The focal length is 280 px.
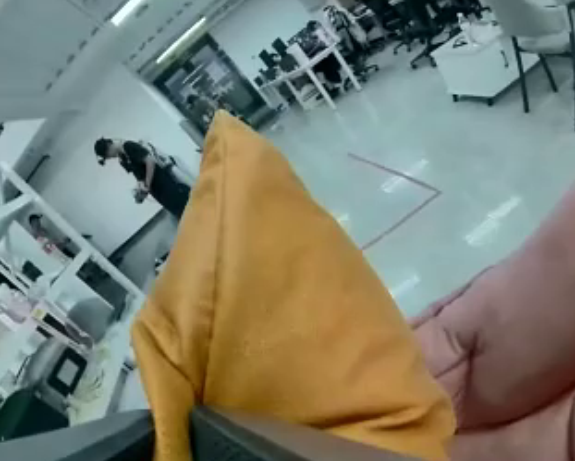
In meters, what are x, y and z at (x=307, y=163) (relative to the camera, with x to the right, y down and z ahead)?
(0.231, -0.712, 3.130)

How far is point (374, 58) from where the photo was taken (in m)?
4.841

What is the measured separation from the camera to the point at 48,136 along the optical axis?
3.566 metres

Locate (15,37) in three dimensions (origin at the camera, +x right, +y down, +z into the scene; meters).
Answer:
(-2.190, -1.902, 1.499)

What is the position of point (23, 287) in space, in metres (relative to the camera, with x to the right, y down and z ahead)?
(-1.579, 0.320, 1.167)

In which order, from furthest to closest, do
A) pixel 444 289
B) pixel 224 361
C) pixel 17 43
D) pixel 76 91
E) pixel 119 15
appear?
pixel 76 91 → pixel 119 15 → pixel 17 43 → pixel 444 289 → pixel 224 361

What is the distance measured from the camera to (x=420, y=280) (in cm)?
132.1

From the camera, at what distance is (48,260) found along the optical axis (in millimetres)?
1094

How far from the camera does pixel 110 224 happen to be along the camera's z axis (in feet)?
14.610

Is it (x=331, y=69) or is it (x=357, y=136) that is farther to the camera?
(x=331, y=69)

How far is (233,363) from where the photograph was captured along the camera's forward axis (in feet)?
0.338

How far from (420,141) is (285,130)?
2974mm

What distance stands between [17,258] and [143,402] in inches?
45.82

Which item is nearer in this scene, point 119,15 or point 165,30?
point 119,15

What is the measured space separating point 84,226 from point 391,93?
206.16 inches

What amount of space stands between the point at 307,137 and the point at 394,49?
2633mm

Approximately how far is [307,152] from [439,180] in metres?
1.856

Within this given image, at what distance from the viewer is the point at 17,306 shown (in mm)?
680

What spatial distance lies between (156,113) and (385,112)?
3479 mm

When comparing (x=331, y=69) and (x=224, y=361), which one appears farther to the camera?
(x=331, y=69)

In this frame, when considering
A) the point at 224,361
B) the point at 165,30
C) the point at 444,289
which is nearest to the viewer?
the point at 224,361

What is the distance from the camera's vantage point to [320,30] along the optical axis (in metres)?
3.651

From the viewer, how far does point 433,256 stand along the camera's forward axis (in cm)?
138.2
